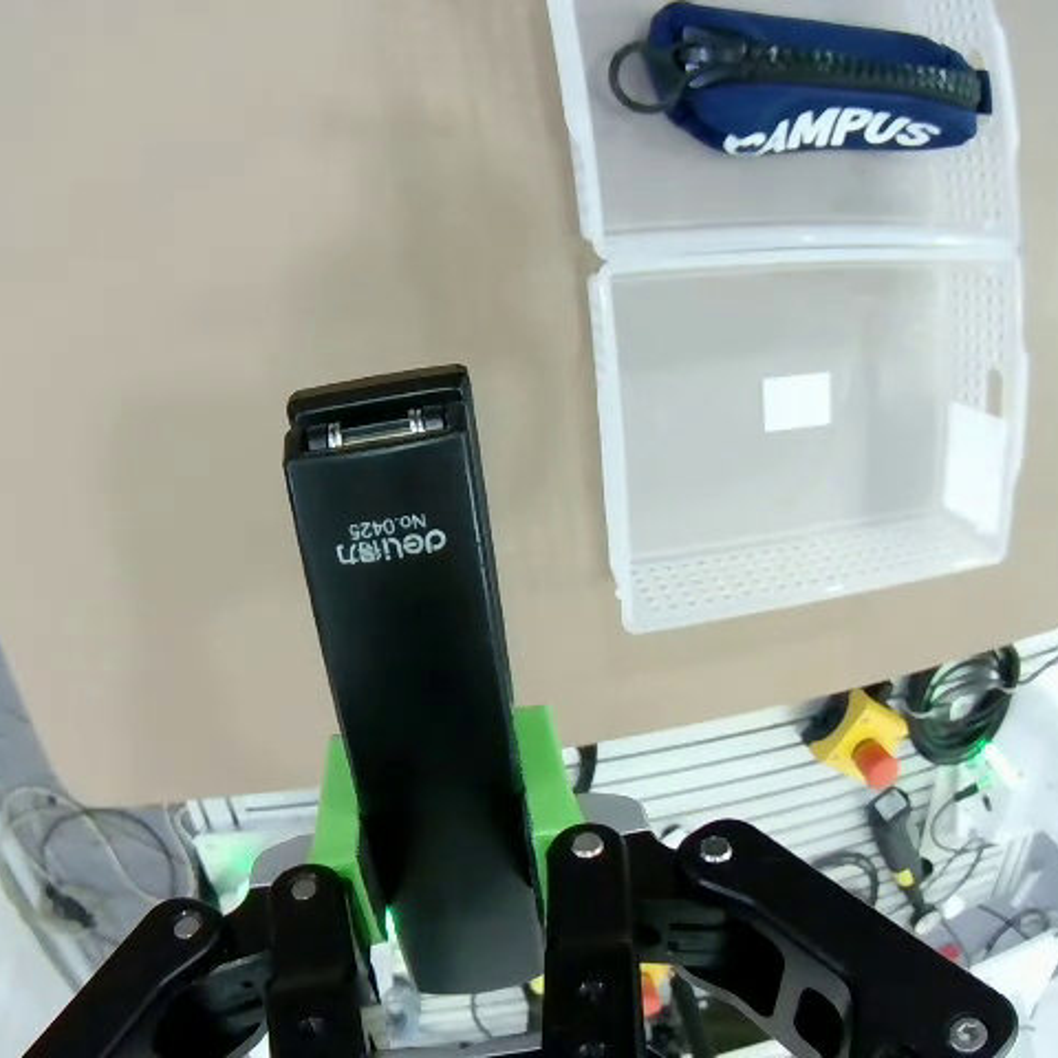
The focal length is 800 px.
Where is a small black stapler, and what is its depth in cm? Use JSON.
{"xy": [404, 664], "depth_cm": 11.7}
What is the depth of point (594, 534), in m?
0.514
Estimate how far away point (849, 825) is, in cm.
79.2
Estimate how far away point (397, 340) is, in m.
0.465
